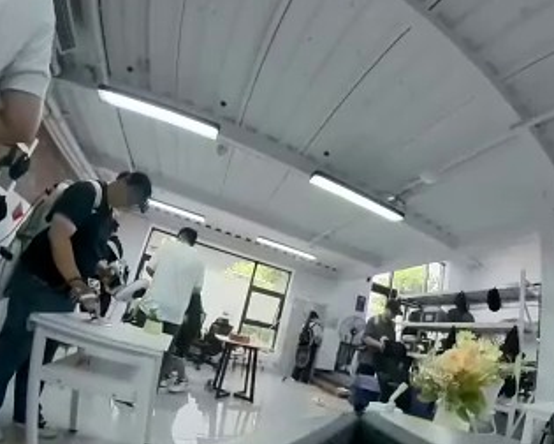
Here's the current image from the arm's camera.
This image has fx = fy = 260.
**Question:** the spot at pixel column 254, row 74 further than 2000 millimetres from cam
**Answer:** Yes

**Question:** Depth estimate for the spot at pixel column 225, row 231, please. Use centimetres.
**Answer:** I'd say 590.6 centimetres.

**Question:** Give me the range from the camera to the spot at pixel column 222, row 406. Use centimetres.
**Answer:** 277.0 centimetres from the camera.

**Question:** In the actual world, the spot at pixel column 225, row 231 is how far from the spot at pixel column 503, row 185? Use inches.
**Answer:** It comes to 201.0 inches.

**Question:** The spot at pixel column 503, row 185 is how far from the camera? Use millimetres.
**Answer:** 2363 millimetres, roughly.

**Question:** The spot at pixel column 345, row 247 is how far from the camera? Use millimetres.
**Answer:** 5257 millimetres.

